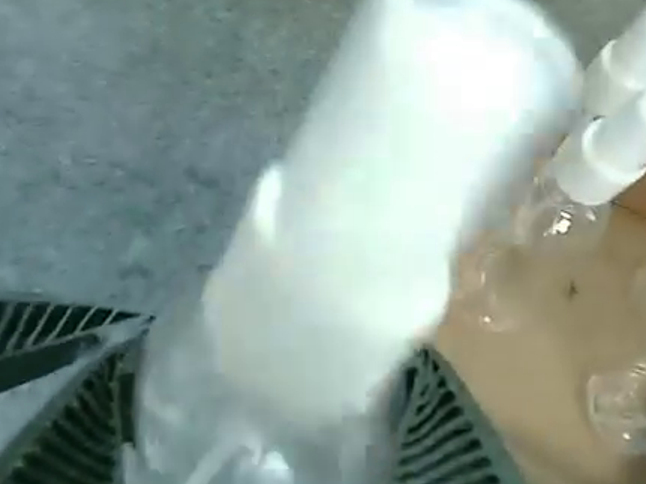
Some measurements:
Query: Which one's further back, the point at (361, 318) or the point at (529, 354)?
Result: My answer is the point at (529, 354).
Query: Tell me the distance from the viewpoint to the point at (585, 161). In centimeters, please.
Result: 21.5 cm or so.
Query: Distance of the point at (424, 444) from the lens in centimeters?
Result: Its depth is about 9.7 cm.
Query: For the log: distance between the point at (529, 354) and the point at (595, 361) in centimeters?
Result: Around 2.9 cm.
